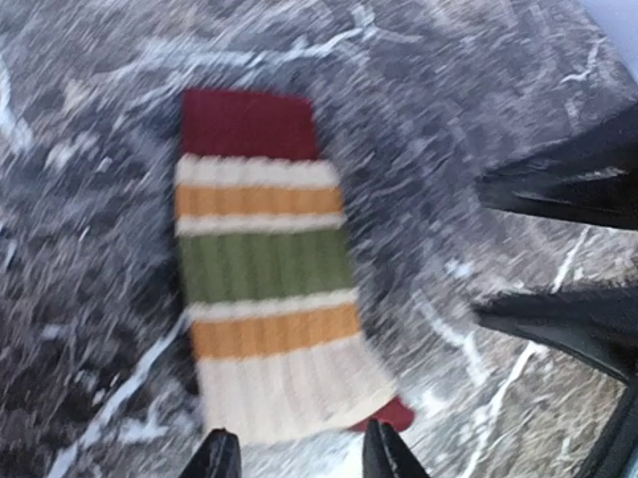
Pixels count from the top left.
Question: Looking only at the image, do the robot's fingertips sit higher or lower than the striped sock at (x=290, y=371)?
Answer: lower

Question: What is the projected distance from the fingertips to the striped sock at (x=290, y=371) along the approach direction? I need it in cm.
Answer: 8.0 centimeters

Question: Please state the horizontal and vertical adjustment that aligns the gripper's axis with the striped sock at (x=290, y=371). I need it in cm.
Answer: 0.3 centimeters to the left, then 5.7 centimeters down

